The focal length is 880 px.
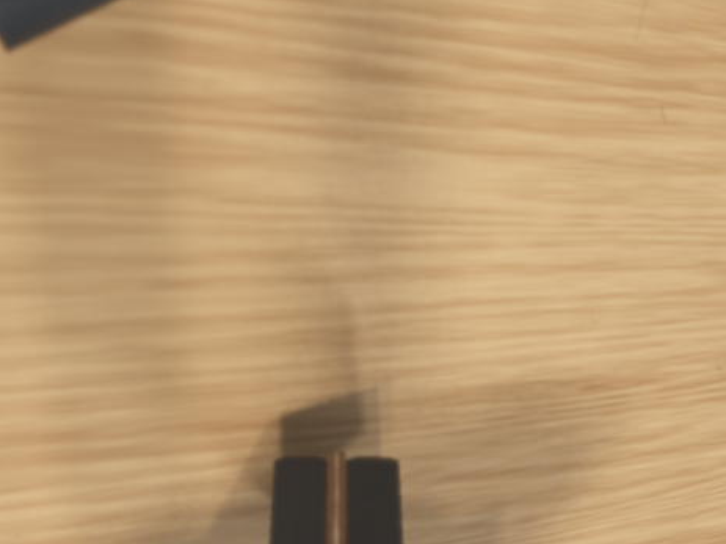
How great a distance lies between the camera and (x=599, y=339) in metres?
0.157

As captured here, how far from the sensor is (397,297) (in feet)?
0.433

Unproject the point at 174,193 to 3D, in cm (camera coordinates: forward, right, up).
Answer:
(10.9, -2.4, 1.0)

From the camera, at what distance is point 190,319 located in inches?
4.60

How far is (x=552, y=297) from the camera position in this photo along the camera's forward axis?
14.8cm

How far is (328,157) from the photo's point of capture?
11.8cm

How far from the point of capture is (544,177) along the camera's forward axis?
0.137 metres

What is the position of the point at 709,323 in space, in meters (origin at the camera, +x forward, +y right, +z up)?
(0.170, 0.067, -0.010)

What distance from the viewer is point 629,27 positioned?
5.25 inches

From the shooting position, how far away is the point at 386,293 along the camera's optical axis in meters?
0.131

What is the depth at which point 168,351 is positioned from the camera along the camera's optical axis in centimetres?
11.7

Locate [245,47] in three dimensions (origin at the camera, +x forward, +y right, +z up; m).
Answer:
(0.107, -0.014, 0.027)
